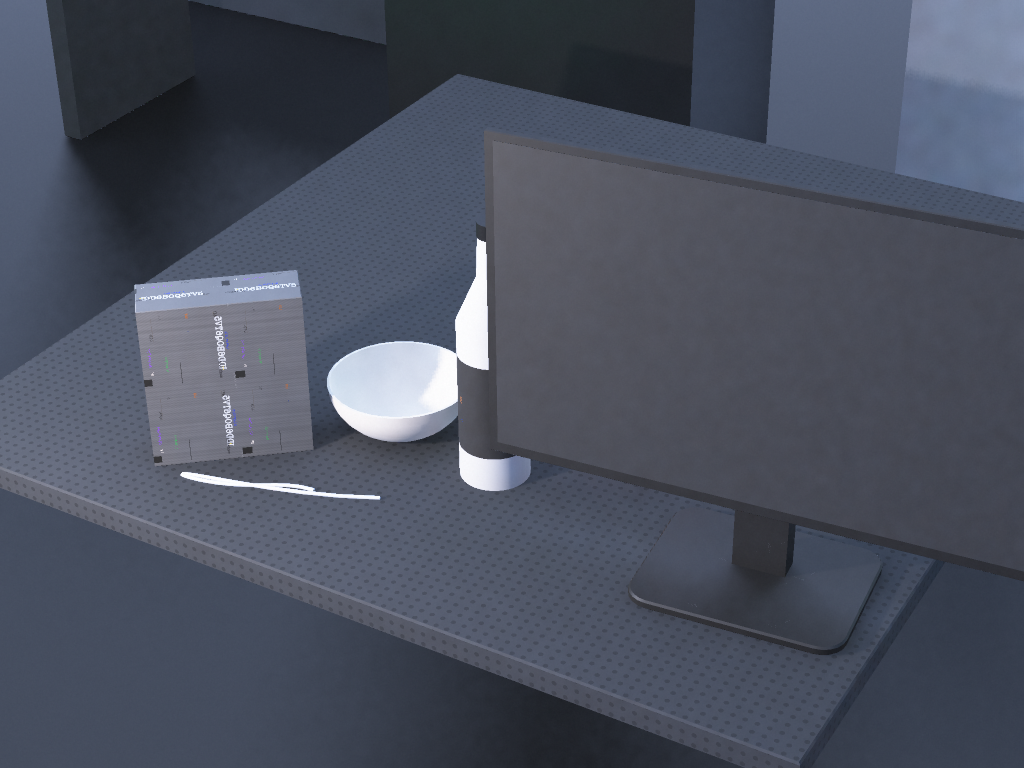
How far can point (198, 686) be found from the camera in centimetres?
289.1

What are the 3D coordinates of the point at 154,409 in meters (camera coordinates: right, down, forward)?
(-0.378, 0.027, 2.110)

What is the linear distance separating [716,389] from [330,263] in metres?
0.801

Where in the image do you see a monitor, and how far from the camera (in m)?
(759, 374), 1.839 m

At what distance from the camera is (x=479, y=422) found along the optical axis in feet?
6.763

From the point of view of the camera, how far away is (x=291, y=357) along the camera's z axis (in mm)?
2105

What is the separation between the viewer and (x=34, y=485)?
2.132 meters

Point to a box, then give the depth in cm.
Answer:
[224, 367], 209.8 cm

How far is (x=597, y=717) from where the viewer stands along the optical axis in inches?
111.24

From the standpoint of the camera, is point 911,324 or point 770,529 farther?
point 770,529

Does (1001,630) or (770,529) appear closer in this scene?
(770,529)

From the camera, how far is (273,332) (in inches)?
82.11

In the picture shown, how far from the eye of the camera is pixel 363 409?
222.6cm

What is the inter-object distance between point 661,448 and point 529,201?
276 mm

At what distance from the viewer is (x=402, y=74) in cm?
364.1

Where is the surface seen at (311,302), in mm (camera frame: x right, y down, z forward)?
(-246, -100, 2447)

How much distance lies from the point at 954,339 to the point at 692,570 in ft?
1.256

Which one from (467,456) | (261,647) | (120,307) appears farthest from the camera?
(261,647)

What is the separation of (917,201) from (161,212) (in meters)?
1.973
